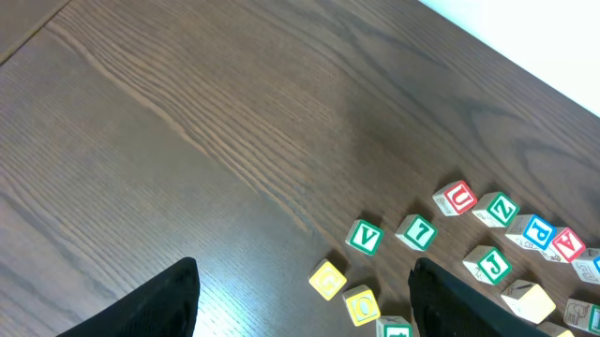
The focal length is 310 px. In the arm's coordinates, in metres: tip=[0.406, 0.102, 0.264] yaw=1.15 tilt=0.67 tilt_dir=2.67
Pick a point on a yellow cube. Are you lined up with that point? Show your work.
Yellow cube: pixel (328, 280)
Going straight down, the gripper lands at: (290, 245)
Gap right in the picture ≈ 0.041 m
Gap up in the picture ≈ -0.034 m
Picture right, in the arm's axes = (cos(yaw), sin(yaw)) = (cos(1.15), sin(1.15)) = (0.408, 0.913)
Picture up, in the arm's axes = (-sin(yaw), cos(yaw)) = (-0.913, 0.408)
Move = gap right * picture right + gap up * picture up = 0.041 * (0.408, 0.913) + (-0.034) * (-0.913, 0.408) = (0.048, 0.024) m
New position = tip + move = (0.406, 0.102) + (0.048, 0.024) = (0.454, 0.126) m
Distance to move = sqrt(0.048^2 + 0.024^2) = 0.054 m
Lined up (within 0.02 m)? 0.054 >= 0.02, so no
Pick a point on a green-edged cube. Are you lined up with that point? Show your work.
Green-edged cube: pixel (366, 235)
Going straight down, the gripper lands at: (290, 245)
Gap right in the picture ≈ 0.082 m
Gap up in the picture ≈ 0.014 m
Picture right, in the arm's axes = (cos(yaw), sin(yaw)) = (cos(1.15), sin(1.15)) = (0.408, 0.913)
Picture up, in the arm's axes = (-sin(yaw), cos(yaw)) = (-0.913, 0.408)
Move = gap right * picture right + gap up * picture up = 0.082 * (0.408, 0.913) + 0.014 * (-0.913, 0.408) = (0.021, 0.081) m
New position = tip + move = (0.406, 0.102) + (0.021, 0.081) = (0.427, 0.183) m
Distance to move = sqrt(0.021^2 + 0.081^2) = 0.084 m
Lined up (within 0.02 m)? 0.084 >= 0.02, so no
